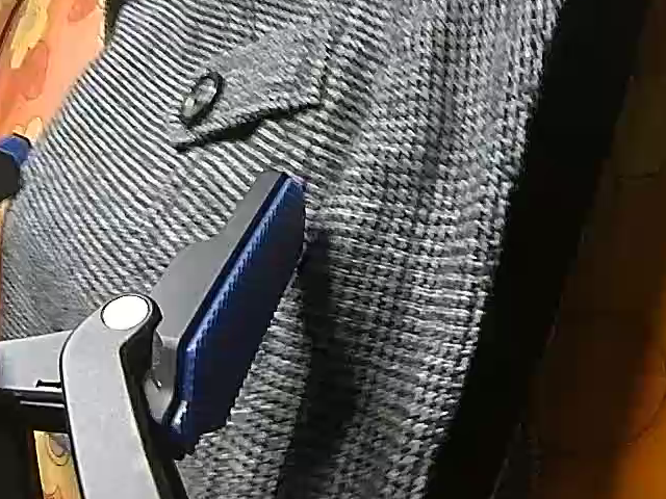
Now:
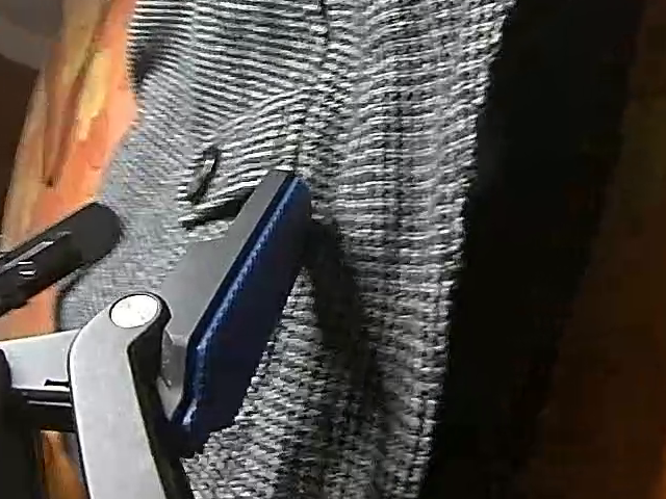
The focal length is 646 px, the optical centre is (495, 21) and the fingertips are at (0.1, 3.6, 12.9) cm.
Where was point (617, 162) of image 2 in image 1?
[617, 129]
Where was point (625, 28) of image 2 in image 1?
[638, 11]
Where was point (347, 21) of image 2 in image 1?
out of view
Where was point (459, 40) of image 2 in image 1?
out of view
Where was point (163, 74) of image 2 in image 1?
[151, 2]
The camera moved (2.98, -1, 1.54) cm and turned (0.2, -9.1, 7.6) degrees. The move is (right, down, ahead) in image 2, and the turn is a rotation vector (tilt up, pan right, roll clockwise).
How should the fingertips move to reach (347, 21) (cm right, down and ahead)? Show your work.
In image 1: out of view, so can't triangulate
Depth ≈ 13.4 cm
Right of the camera = (x - centre x) · depth / focal length = (347 - 495) · 13.4 / 646 = -3.1 cm
Down from the camera = (y - centre y) · depth / focal length = (21 - 21) · 13.4 / 646 = 0.0 cm
From the fingertips = (right, down, depth) - fingertips = (-3.1, 0.0, 13.4) - (0.1, 3.6, 12.9) = (-3.2, -3.6, 0.5) cm
Would closing now pinch that exact spot? no
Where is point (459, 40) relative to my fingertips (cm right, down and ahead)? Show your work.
In image 1: out of view, so can't triangulate
Depth ≈ 11.3 cm
Right of the camera = (x - centre x) · depth / focal length = (459 - 495) · 11.3 / 646 = -0.6 cm
Down from the camera = (y - centre y) · depth / focal length = (40 - 21) · 11.3 / 646 = 0.3 cm
From the fingertips = (right, down, depth) - fingertips = (-0.6, 0.3, 11.3) - (0.1, 3.6, 12.9) = (-0.7, -3.3, -1.6) cm
Would closing now pinch that exact spot? no
